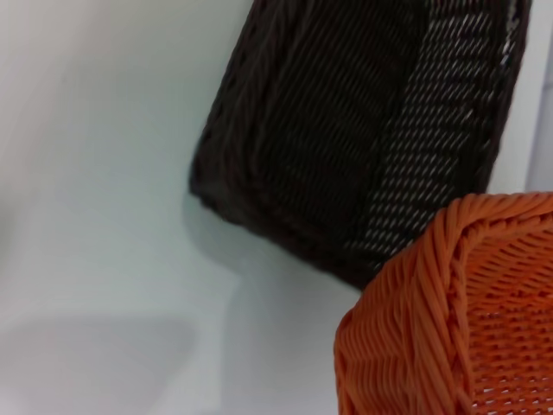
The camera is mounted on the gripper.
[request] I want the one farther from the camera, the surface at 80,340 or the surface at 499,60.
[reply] The surface at 499,60 sits farther back.
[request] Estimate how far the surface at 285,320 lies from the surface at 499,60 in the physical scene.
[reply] 25.3 centimetres
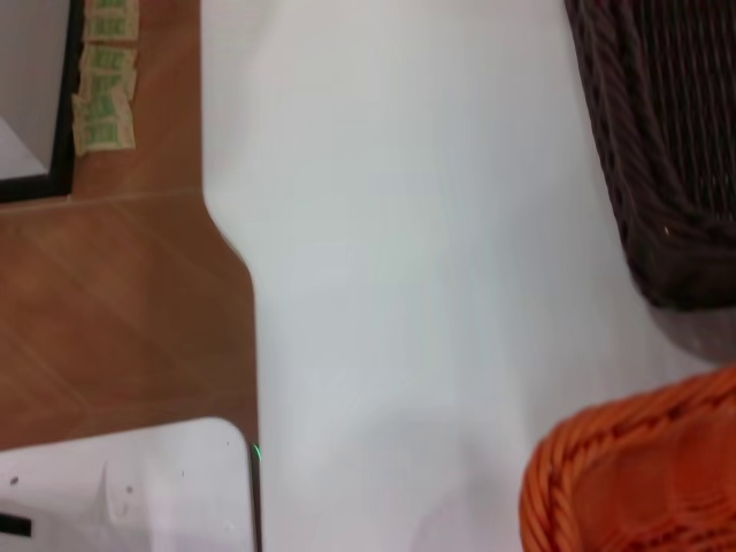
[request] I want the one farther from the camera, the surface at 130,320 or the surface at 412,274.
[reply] The surface at 130,320 sits farther back.
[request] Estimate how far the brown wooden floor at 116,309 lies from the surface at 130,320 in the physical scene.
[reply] 2.9 centimetres
